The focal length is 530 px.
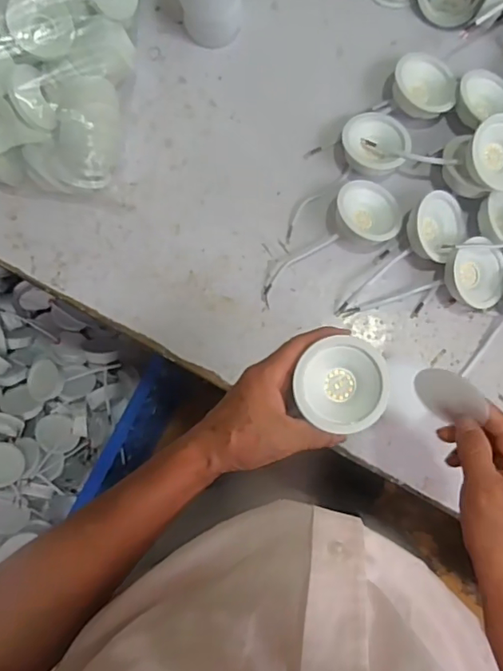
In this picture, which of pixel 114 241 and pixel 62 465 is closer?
pixel 114 241

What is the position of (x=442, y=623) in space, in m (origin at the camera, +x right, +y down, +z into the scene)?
(0.124, 0.187, 0.321)

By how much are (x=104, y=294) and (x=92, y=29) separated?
10.19 inches

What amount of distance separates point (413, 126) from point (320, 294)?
213mm

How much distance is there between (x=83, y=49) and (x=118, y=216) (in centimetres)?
16.0

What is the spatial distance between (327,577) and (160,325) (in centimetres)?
35.5

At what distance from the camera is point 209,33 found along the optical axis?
1.960 ft

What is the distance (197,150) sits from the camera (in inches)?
23.50

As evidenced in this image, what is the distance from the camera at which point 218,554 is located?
0.343 m

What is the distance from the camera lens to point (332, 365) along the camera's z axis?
0.401m

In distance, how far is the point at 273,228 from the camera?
0.584 m

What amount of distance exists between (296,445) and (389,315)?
0.775 feet

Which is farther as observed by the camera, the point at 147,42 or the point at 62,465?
the point at 62,465

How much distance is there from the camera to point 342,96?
585 millimetres

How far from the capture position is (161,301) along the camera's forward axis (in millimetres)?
584

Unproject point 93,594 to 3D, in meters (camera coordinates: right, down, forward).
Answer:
(-0.106, 0.176, 0.361)

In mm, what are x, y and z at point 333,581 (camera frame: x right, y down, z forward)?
(47, 140, 289)

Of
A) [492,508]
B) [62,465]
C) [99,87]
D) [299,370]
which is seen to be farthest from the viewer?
[62,465]

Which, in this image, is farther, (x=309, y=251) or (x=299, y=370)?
(x=309, y=251)

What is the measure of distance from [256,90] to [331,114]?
87 mm

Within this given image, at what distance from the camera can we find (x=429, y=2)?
578 millimetres

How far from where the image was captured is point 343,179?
578 mm

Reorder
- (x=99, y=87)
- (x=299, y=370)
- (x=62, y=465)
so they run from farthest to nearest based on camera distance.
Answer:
(x=62, y=465)
(x=99, y=87)
(x=299, y=370)
